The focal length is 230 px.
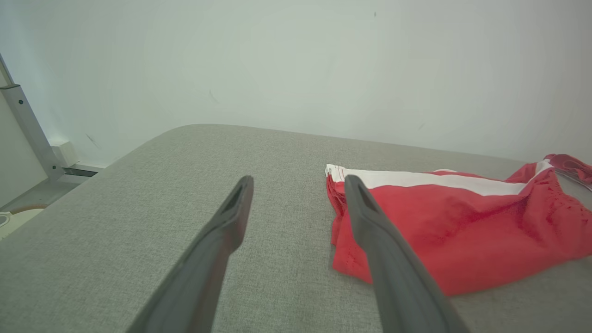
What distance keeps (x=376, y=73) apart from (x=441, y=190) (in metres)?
0.432

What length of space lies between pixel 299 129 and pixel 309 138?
22.8 cm

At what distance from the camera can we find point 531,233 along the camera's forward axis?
21.9cm

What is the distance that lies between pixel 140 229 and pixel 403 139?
0.659 metres

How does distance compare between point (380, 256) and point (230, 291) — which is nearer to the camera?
point (380, 256)

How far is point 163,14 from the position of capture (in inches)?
22.20

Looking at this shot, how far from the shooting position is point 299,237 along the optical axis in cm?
23.9

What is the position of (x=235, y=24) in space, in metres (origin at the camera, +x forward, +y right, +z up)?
(0.563, -0.154, 0.384)

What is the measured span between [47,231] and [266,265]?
253 mm

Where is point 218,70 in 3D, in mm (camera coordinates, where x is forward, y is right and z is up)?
(617, -216, 292)

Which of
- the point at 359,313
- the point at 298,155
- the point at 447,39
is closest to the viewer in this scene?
the point at 359,313

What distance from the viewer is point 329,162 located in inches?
14.54

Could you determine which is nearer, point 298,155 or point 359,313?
point 359,313

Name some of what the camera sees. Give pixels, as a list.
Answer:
- metal post (27, 129)

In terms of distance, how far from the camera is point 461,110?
1.976 feet

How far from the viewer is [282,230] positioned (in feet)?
0.803

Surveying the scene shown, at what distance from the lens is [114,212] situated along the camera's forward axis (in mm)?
260

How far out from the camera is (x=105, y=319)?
0.551ft
